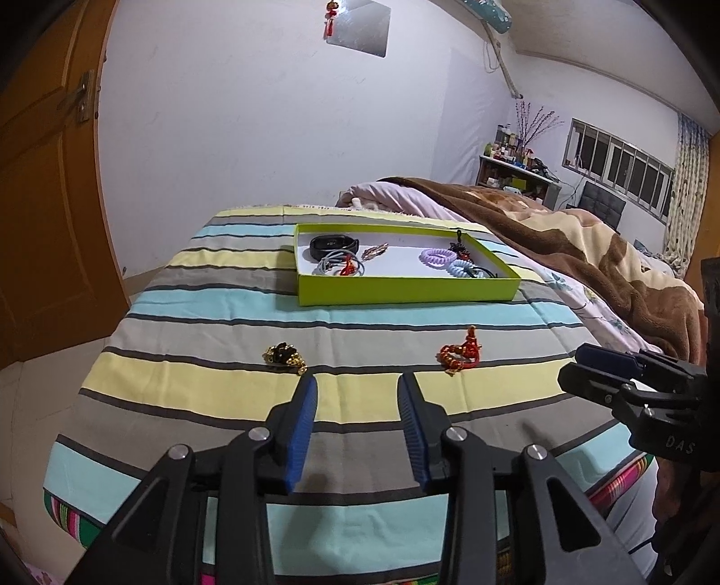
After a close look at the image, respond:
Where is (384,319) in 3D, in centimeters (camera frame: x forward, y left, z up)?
(26.7, -2.8, -1.0)

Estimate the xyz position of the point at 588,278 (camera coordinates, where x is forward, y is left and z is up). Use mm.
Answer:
(575, -660, 87)

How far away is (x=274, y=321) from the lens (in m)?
0.247

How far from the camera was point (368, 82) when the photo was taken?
1.154m

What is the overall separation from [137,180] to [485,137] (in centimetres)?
262.4

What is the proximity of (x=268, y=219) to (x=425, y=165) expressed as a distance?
1702 millimetres

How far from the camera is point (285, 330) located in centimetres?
23.9

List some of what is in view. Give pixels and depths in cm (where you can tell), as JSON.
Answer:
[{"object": "brown blanket", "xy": [562, 234], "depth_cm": 67.2}, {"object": "black band", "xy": [334, 245]}, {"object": "cluttered shelf", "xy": [517, 166], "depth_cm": 193.1}, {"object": "striped cloth", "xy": [225, 391], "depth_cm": 17.8}, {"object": "lime-green tray", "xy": [405, 290], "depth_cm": 28.1}]

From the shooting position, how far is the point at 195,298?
0.840 ft

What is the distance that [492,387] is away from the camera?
20.9 centimetres

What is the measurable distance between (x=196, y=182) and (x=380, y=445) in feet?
4.258

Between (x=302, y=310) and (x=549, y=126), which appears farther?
(x=549, y=126)

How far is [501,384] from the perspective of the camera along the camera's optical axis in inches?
8.36

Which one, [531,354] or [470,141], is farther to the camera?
[470,141]

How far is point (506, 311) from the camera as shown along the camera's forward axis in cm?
30.8

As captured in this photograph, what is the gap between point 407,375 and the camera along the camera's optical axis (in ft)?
0.372

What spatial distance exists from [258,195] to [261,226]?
3.169ft

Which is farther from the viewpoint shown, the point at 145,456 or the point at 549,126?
the point at 549,126
